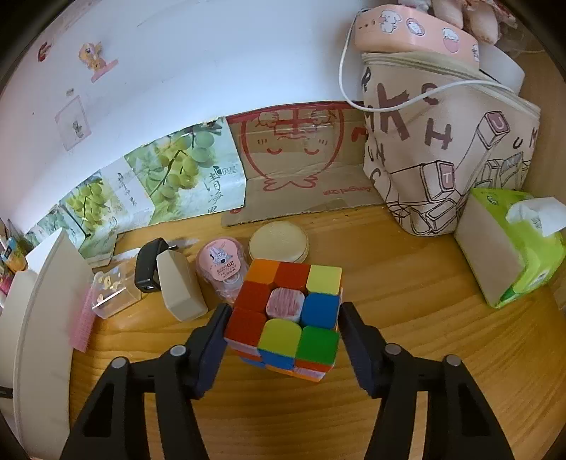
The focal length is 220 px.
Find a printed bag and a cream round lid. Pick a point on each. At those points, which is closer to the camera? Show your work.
Printed bag: pixel (442, 142), depth ≈ 11.6 cm
Cream round lid: pixel (279, 241), depth ≈ 19.1 cm
Comparison: 11.6 < 19.1
Closer: printed bag
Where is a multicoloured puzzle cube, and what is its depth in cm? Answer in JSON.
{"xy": [287, 318], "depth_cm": 10.1}
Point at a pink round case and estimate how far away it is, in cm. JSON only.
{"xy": [221, 265], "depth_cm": 18.3}
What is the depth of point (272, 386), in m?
0.129
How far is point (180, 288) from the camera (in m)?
0.150
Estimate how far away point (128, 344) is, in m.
0.158
